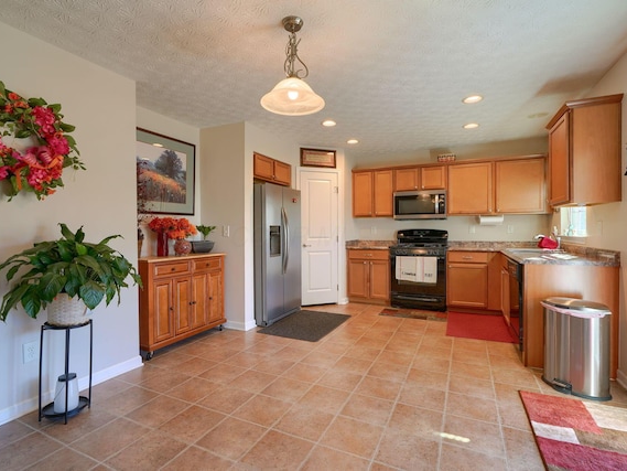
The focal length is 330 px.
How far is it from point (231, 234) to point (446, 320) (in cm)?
294

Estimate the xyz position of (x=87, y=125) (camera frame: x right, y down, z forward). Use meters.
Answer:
(-1.68, -0.82, 2.38)

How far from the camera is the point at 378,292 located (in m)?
5.09

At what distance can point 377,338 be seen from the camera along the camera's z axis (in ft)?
11.7

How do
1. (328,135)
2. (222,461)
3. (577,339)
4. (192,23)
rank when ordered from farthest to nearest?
1. (328,135)
2. (577,339)
3. (192,23)
4. (222,461)

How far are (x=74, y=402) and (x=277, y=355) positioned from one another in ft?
5.12

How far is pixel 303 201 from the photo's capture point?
489cm

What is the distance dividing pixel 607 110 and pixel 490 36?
1176 mm

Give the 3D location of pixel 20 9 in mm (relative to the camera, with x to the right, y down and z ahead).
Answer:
(-1695, -1304, 1829)

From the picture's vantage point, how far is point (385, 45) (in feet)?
7.43

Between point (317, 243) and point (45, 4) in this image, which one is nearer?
point (45, 4)

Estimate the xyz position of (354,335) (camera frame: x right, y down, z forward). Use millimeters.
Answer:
(443, 1105, 3636)

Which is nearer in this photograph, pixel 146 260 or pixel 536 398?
pixel 536 398

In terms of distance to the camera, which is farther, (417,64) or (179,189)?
(179,189)

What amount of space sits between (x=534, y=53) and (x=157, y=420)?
11.6ft

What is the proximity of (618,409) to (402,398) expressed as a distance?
133 cm

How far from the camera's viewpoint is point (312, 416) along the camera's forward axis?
6.74ft

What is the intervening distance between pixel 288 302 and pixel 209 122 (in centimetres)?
246

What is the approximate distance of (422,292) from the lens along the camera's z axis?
4.78m

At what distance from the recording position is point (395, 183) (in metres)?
5.20

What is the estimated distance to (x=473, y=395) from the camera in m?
2.34

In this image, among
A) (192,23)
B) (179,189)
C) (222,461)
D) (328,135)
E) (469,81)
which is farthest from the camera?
(328,135)

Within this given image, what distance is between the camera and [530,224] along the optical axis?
15.8 ft
